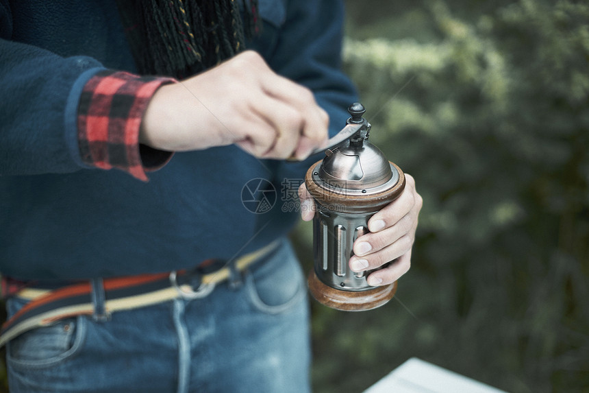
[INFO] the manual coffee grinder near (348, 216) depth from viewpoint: 25.5in
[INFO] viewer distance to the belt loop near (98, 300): 32.0in
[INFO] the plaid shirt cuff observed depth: 21.9in
